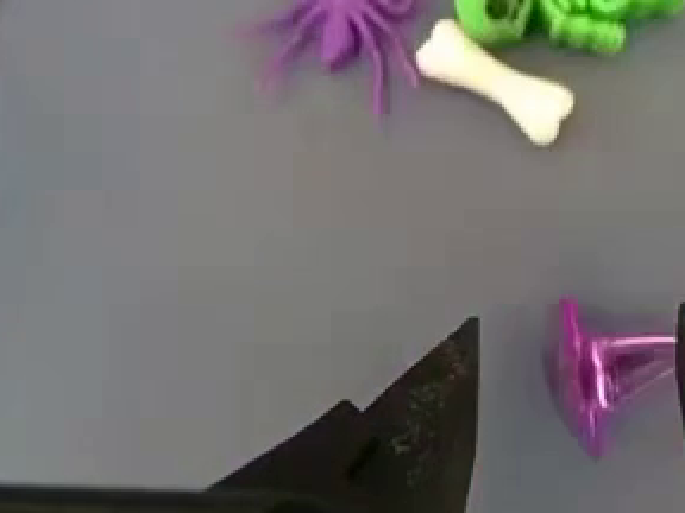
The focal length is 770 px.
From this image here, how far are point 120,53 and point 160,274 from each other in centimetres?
3.6

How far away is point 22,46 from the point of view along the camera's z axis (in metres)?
0.135

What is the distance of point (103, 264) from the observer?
0.430ft

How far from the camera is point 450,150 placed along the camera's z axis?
0.119 m

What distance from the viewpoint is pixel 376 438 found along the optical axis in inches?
2.66

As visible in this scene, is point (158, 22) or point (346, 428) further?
point (158, 22)

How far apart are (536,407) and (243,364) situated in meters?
0.046

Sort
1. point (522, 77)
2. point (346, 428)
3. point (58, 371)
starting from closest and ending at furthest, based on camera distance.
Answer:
1. point (346, 428)
2. point (522, 77)
3. point (58, 371)

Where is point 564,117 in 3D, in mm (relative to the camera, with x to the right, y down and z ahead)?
(34, -22, 115)

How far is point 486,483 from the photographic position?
0.117 meters

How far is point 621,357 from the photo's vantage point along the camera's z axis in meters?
0.111

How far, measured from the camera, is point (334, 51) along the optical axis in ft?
0.393

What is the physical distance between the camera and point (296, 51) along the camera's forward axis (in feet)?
0.408

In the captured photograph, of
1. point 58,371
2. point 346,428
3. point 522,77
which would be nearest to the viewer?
point 346,428

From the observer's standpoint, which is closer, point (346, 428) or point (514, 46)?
point (346, 428)

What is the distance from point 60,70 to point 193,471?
6.8cm

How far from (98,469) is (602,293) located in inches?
3.27

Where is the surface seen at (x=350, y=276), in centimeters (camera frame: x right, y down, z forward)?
(0.2, 0.3, 12.2)

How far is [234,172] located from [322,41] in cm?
2.5

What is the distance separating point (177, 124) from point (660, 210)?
0.077 m

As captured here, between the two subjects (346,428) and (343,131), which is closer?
(346,428)

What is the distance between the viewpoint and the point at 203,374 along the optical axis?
127 mm

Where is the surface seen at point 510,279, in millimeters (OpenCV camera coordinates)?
(26, 4, 117)
